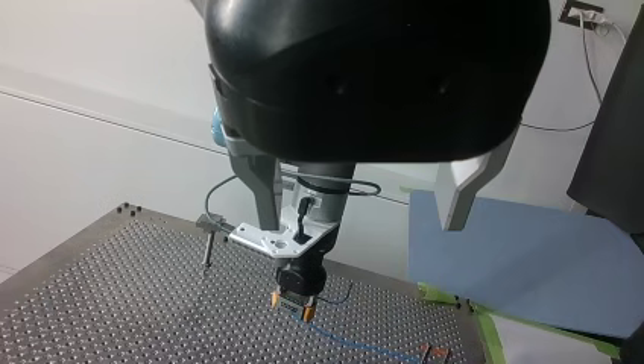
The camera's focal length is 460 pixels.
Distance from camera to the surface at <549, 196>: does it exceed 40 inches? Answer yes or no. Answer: yes
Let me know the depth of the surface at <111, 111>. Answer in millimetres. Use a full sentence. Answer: The distance between the lens and the surface at <111, 111> is 1518 millimetres.
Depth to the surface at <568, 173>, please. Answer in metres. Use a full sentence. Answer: The z-distance from the camera to the surface at <568, 173> is 1.587 metres.
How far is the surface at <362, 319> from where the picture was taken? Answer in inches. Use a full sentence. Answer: The z-distance from the camera to the surface at <362, 319> is 34.2 inches.
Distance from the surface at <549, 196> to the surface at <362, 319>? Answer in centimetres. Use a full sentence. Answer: In the real scene, the surface at <362, 319> and the surface at <549, 196> are separated by 105.7 centimetres, point to point.
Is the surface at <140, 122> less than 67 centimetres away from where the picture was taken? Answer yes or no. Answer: no
